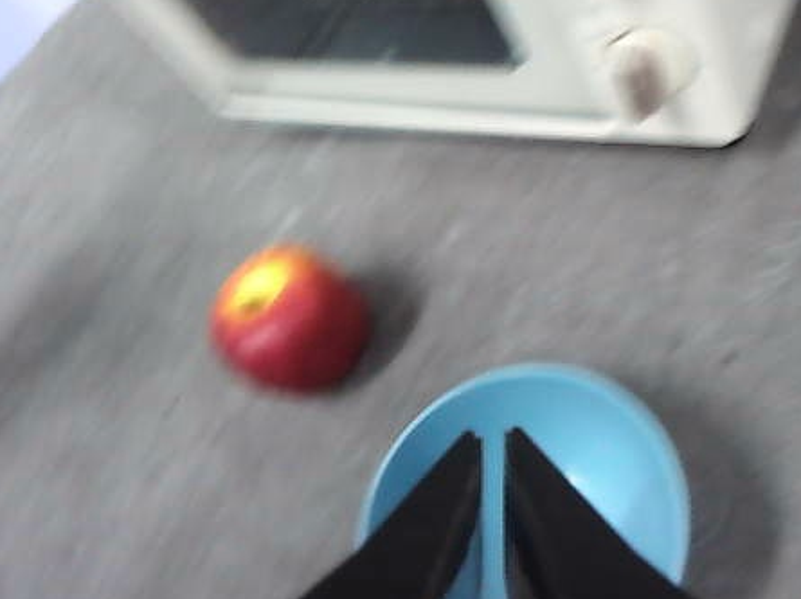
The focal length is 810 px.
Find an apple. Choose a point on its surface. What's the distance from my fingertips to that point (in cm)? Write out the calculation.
Where the fingertips would meet: pixel (496, 454), depth ≈ 12.3 cm
Apple: pixel (288, 317), depth ≈ 37.5 cm
Forward = object depth − fingertip depth = 37.5 − 12.3 = 25.2 cm
Right of the fingertips ≈ -9.4 cm
Down from the fingertips ≈ -0.3 cm
Straight-line distance = √(forward² + right² + down²) = √(25.2² + (-9.4)² + (-0.3)²) = 26.9 cm
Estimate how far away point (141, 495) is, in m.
0.424
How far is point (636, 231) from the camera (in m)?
0.403
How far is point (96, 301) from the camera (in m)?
0.538
